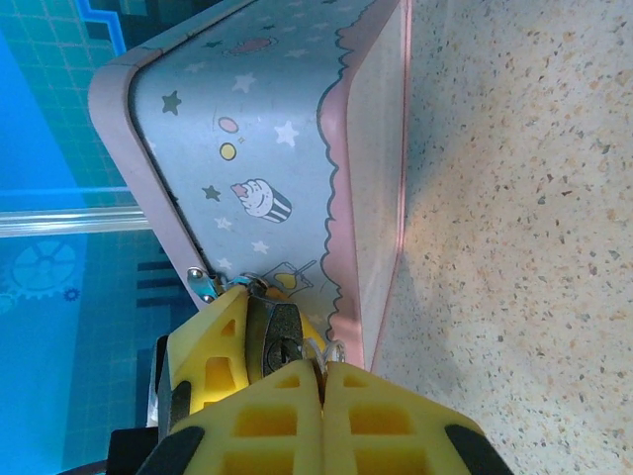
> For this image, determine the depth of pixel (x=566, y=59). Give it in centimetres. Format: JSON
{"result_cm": 14.4}
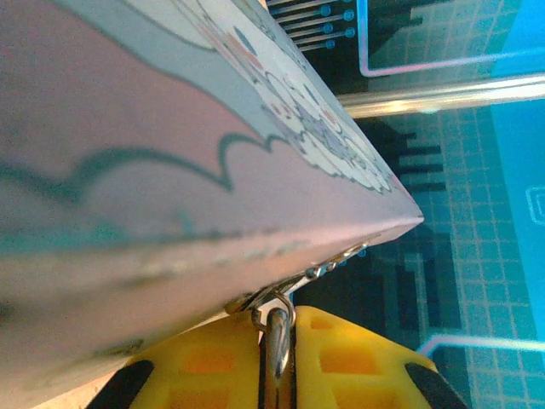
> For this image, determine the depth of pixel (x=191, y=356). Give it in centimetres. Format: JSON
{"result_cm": 6.6}
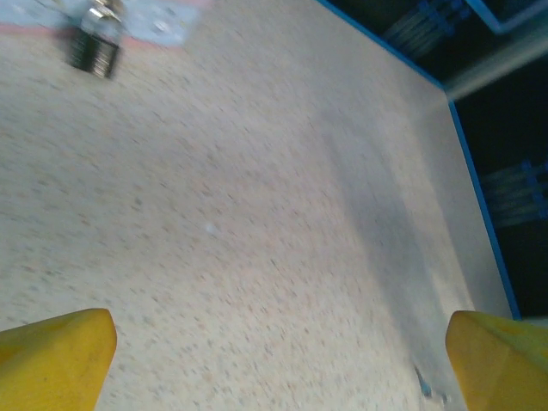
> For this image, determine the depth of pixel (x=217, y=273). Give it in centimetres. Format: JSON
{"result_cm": 28.7}
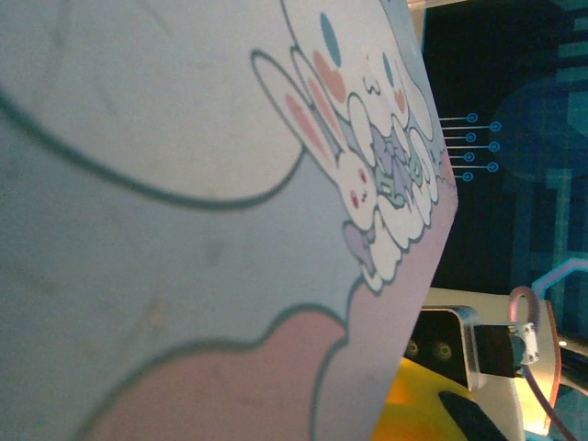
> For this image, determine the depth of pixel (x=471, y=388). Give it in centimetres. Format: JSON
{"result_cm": 17.1}
